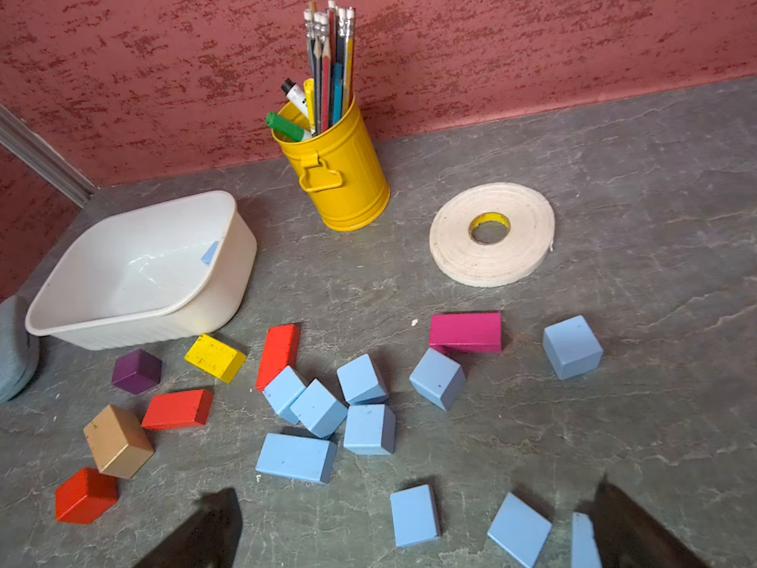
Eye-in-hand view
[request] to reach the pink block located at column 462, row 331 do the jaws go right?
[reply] yes
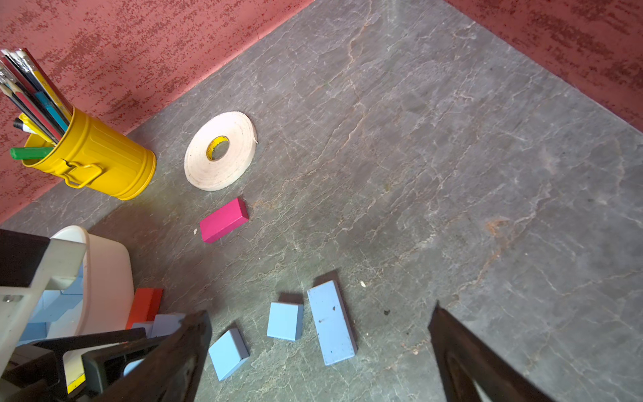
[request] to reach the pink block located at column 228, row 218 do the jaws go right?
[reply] no
